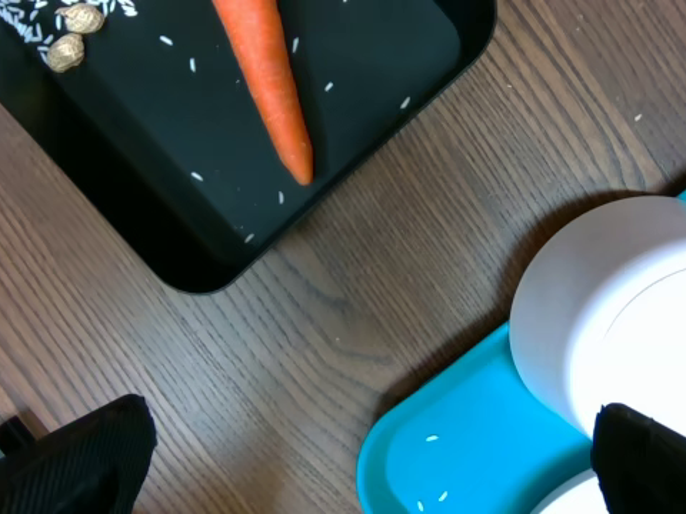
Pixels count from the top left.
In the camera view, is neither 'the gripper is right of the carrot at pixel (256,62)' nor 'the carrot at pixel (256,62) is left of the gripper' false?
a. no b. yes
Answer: b.
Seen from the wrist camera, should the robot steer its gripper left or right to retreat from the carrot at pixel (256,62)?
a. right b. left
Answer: a.
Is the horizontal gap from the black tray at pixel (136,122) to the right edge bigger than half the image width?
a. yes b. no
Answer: a.
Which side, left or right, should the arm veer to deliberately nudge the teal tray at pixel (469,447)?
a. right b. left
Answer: a.
